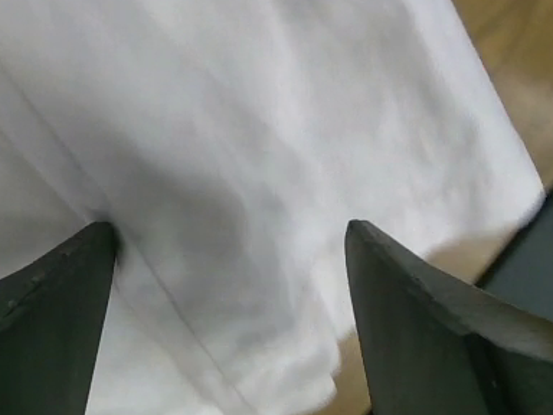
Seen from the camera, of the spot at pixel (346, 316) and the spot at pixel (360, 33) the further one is the spot at pixel (346, 316).
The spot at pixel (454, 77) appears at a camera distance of 174 mm.
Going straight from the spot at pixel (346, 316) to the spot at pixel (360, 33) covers 97 mm.
